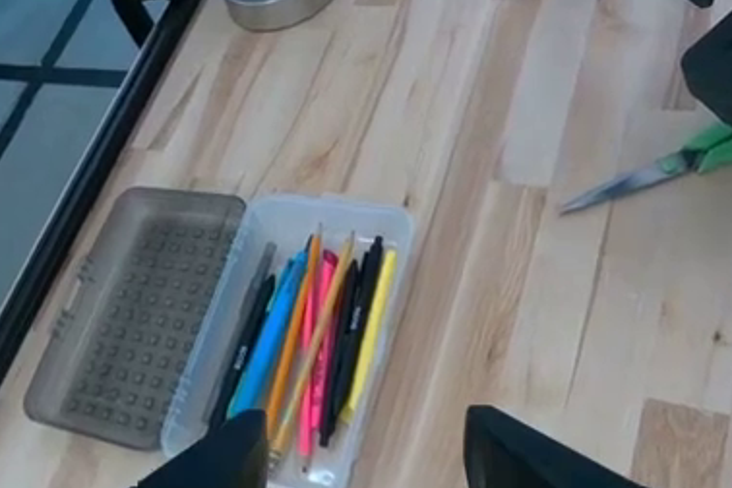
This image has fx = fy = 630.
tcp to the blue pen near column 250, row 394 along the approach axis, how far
Still 312 mm.
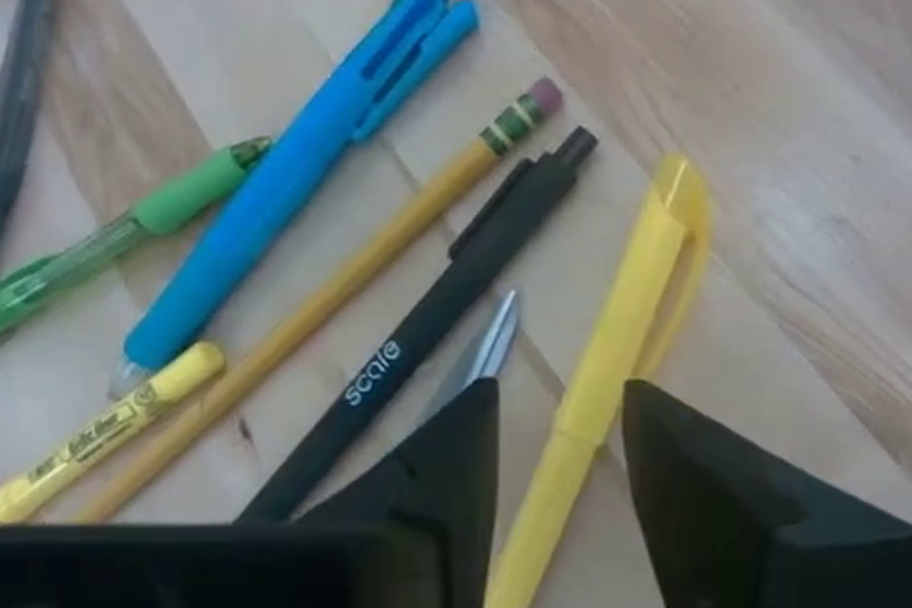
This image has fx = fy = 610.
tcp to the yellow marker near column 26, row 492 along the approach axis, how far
Still 44 mm.
